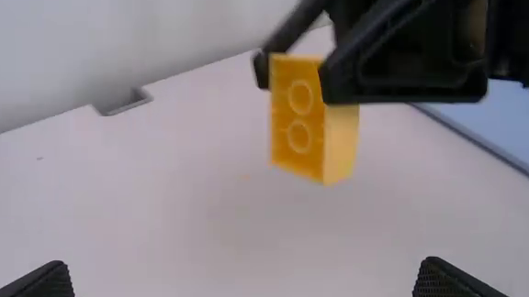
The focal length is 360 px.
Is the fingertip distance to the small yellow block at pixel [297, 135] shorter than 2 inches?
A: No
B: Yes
A
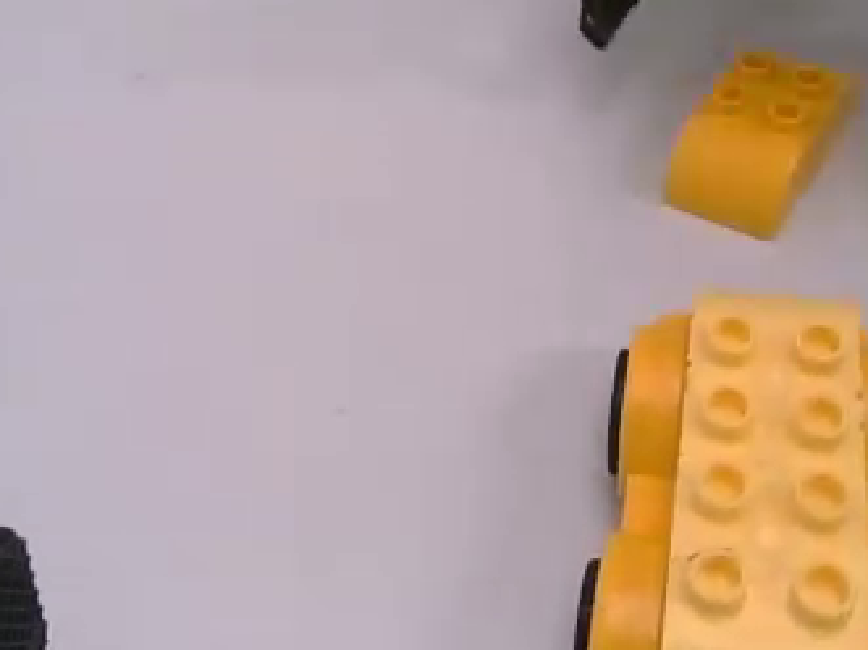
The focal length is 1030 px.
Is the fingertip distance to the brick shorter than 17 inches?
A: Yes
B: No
A
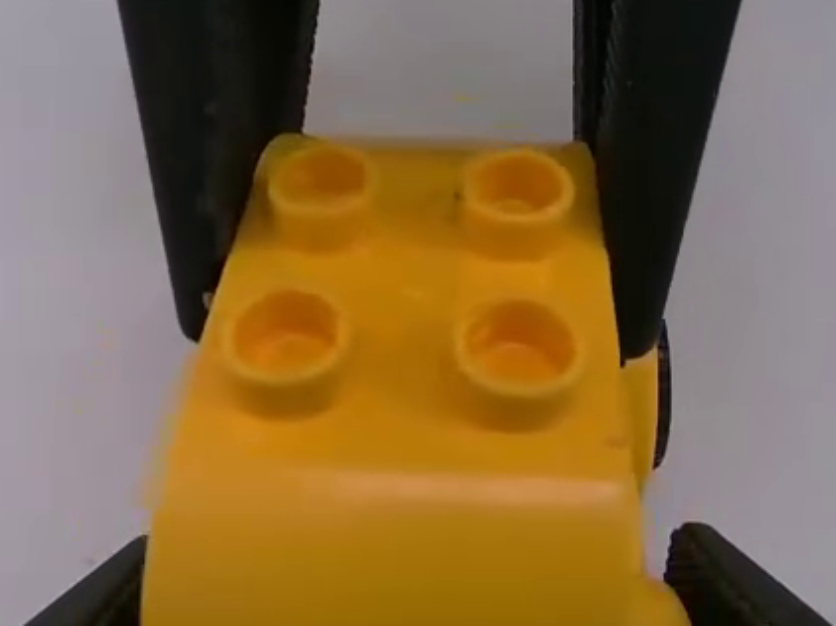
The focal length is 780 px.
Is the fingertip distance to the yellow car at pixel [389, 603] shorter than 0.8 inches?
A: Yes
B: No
B
